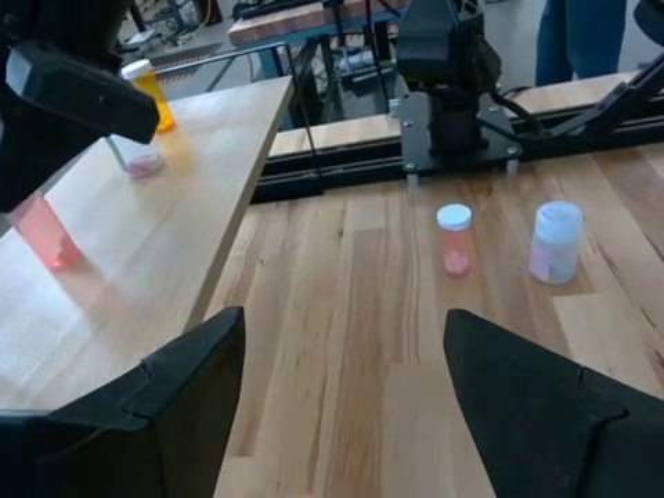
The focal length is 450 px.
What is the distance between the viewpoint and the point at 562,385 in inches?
2.75

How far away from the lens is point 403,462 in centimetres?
28.2

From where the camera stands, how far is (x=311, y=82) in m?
2.30

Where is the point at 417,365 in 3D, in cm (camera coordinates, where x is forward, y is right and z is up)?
(33.5, 6.3, -8.7)

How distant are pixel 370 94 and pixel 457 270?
2.23 metres

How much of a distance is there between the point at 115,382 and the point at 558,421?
67mm

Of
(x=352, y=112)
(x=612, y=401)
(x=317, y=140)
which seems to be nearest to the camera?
(x=612, y=401)

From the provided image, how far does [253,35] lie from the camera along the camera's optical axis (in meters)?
1.39

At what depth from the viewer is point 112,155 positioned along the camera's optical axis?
1.305ft

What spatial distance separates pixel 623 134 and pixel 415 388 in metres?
0.36

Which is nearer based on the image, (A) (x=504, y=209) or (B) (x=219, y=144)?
(B) (x=219, y=144)

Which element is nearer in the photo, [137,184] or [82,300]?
[82,300]

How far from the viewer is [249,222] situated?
0.54 meters

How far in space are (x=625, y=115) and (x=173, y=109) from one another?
1.512 ft

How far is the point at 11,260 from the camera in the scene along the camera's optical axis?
29.3 cm

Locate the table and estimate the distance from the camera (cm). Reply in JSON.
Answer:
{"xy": [393, 318], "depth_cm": 37.3}

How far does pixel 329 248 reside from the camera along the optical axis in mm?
463

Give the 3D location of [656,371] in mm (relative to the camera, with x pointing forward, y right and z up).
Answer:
(295, 209, -79)
